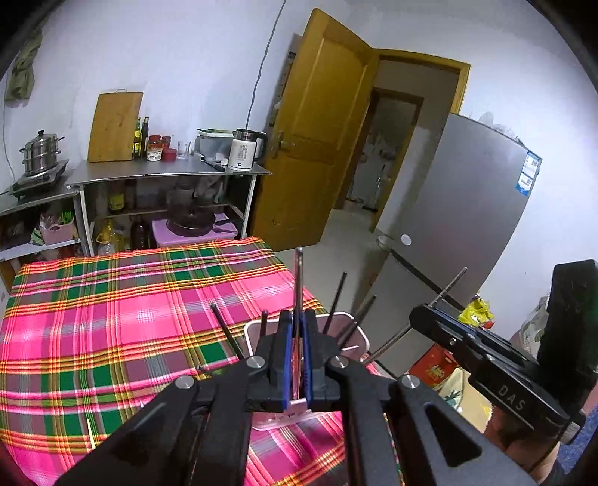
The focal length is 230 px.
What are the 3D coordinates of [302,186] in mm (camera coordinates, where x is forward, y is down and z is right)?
(1720, -542, 52)

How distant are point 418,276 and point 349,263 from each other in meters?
1.17

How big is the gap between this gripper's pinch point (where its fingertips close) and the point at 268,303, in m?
0.35

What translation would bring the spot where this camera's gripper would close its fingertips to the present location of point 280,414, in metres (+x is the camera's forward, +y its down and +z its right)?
(0.108, 0.160, -0.018)

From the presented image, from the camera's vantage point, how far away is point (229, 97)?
49.82 inches

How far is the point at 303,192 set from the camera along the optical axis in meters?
1.76

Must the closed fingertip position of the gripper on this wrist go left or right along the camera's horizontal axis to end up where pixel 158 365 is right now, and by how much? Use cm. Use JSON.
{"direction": "left", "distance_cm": 21.2}

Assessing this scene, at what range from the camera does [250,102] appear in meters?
1.39

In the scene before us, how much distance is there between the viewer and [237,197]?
1.56 m

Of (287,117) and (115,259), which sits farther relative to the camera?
(287,117)

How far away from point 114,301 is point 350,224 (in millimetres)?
2992

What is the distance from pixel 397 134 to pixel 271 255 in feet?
11.08

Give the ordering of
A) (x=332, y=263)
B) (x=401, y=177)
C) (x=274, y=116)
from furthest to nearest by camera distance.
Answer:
1. (x=401, y=177)
2. (x=332, y=263)
3. (x=274, y=116)

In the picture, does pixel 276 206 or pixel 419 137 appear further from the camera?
pixel 419 137

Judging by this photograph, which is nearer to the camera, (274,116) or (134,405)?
(134,405)

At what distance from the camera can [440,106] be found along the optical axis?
1851 mm

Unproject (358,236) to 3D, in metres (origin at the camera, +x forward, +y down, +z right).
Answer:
(2.788, -0.261, 0.787)

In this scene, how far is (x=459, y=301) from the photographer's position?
83.5cm

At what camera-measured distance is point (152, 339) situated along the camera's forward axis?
31.1 centimetres

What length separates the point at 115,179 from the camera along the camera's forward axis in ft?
2.56

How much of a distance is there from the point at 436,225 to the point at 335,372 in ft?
3.40

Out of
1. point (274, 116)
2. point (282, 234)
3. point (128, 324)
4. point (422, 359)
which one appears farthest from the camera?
point (282, 234)

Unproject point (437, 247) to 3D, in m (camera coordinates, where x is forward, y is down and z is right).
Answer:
(0.898, -0.044, 0.639)

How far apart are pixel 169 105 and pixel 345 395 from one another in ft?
5.32

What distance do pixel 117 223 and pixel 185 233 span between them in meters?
0.56

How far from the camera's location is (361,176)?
3.46 m

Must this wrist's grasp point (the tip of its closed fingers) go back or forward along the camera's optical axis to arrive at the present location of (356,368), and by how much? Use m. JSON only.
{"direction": "back", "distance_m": 0.056}
